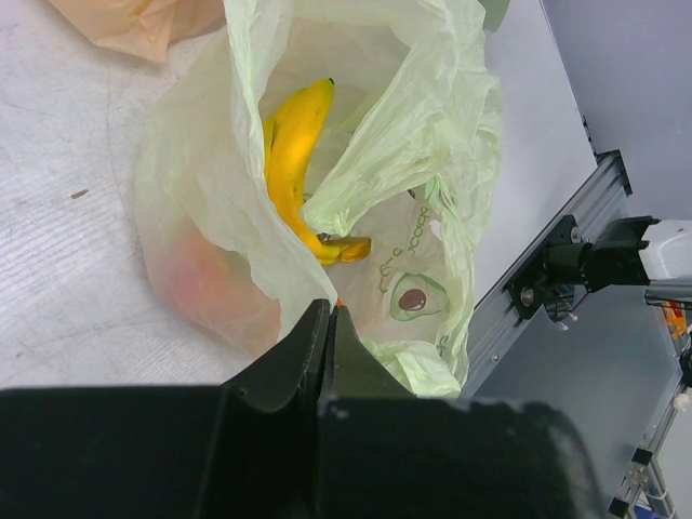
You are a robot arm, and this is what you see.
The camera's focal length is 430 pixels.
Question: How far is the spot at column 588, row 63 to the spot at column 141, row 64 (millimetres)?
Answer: 718 millimetres

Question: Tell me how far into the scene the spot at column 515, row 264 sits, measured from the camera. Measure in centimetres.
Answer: 61.6 centimetres

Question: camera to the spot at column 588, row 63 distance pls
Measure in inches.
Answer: 28.3 inches

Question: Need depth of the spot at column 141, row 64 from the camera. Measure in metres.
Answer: 0.348 metres

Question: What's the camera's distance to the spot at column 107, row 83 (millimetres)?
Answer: 334 millimetres

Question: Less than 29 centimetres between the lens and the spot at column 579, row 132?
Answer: no

